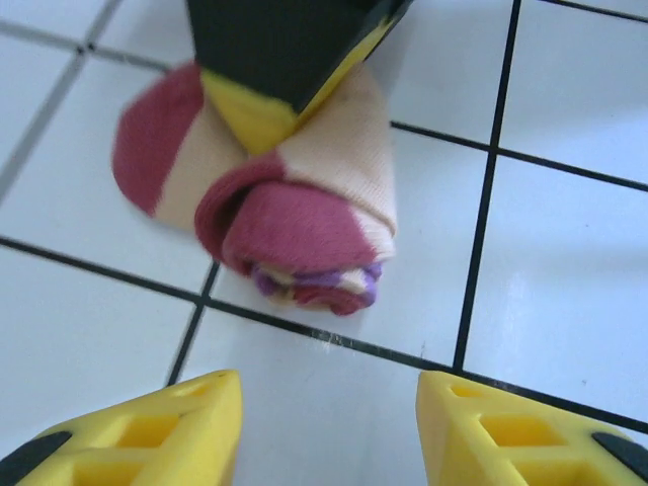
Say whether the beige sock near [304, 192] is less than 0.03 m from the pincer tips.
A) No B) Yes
A) No
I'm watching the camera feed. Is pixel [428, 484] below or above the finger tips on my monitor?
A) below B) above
A) below
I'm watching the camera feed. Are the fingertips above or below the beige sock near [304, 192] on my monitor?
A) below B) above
A) below
